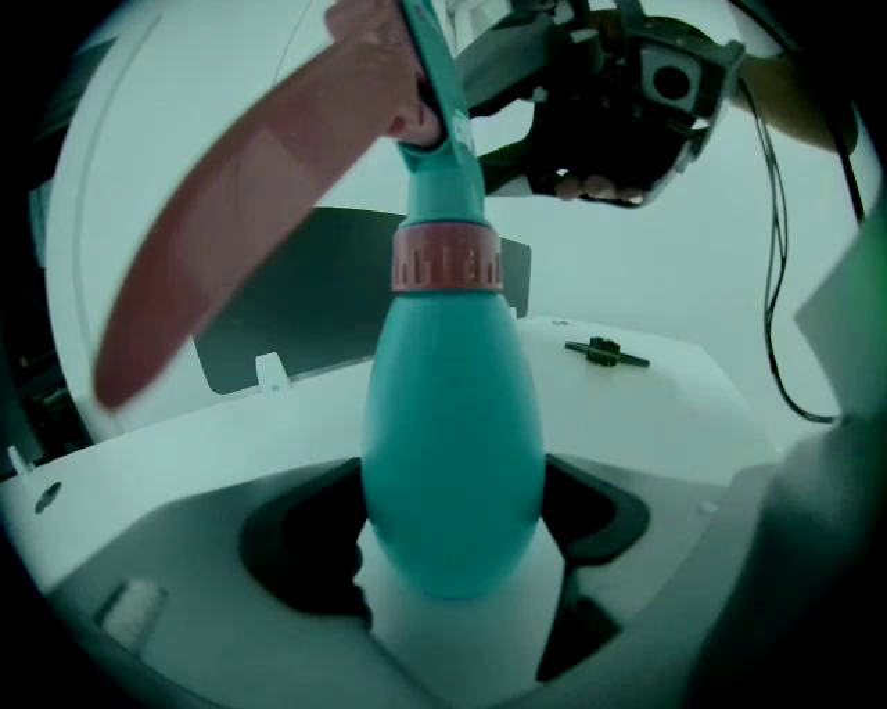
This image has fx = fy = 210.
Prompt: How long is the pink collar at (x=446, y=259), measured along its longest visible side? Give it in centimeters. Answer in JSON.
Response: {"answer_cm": 4.4}

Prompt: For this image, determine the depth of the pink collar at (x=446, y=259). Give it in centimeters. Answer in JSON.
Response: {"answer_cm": 7.1}

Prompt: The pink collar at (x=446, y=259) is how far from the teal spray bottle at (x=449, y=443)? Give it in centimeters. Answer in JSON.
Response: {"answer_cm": 6.3}

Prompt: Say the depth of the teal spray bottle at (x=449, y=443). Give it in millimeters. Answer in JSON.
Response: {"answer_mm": 65}

